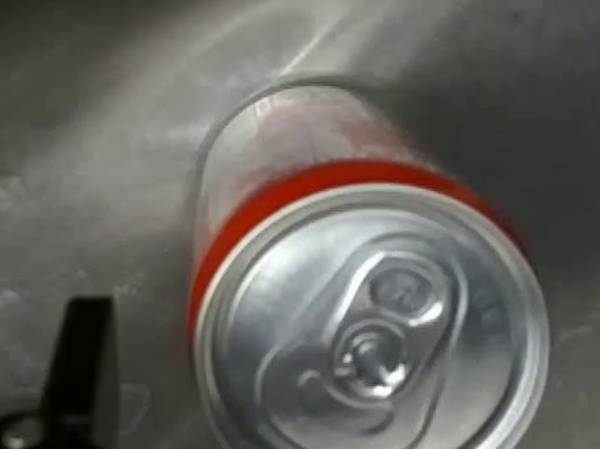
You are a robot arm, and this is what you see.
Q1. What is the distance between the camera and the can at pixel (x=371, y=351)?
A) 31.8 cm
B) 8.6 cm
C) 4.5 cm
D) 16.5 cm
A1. D) 16.5 cm

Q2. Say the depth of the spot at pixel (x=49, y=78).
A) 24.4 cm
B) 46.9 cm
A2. A) 24.4 cm

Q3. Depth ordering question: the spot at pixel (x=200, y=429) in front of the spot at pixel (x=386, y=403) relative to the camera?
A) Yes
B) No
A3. B) No

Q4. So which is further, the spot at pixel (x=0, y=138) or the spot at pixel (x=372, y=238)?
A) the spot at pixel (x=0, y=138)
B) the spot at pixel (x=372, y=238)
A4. A) the spot at pixel (x=0, y=138)

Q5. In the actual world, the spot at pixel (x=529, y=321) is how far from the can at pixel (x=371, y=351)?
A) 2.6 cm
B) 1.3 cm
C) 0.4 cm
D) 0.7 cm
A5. A) 2.6 cm

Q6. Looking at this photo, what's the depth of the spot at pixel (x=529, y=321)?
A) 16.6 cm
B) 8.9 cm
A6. A) 16.6 cm

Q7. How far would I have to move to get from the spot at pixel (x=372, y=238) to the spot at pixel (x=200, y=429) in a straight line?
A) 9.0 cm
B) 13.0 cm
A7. B) 13.0 cm

